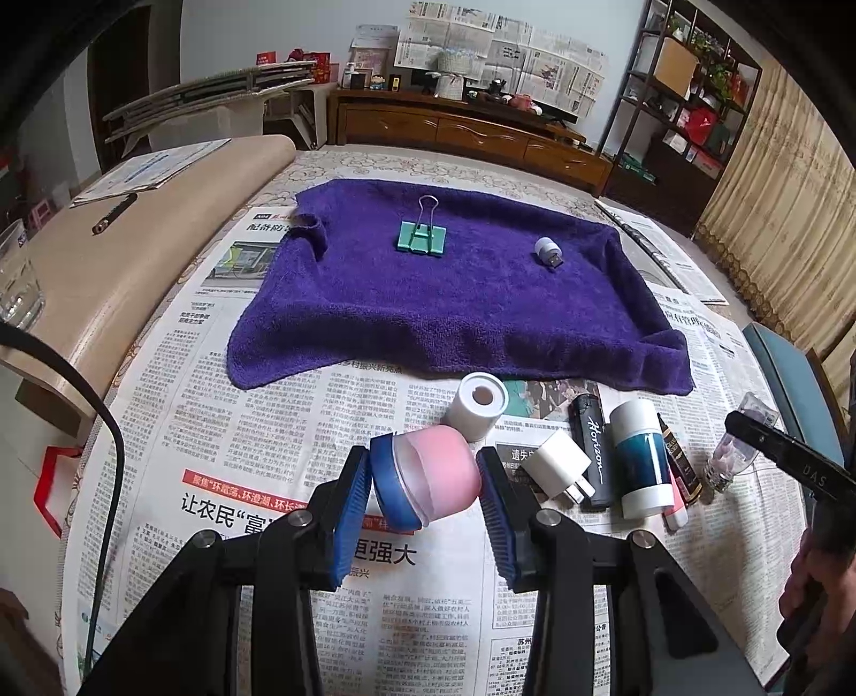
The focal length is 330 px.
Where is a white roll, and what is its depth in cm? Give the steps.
Position in the image: (477, 403)
Edges: (456, 390), (497, 420)
Span in the image = sqrt((497 - 456)**2 + (420 - 390)**2) = 51 px
True span ~ 2.6 cm
Distance from the camera = focal length * true span / span in the image = 330 * 2.6 / 51 = 16.8 cm
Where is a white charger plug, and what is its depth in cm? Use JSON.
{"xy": [559, 466], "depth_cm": 15.8}
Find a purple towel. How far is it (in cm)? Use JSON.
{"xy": [455, 300], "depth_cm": 25.2}
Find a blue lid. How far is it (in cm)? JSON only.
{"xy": [393, 483], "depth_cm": 10.0}
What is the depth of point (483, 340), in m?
0.20
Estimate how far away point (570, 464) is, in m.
0.16
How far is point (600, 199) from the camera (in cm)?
178.6
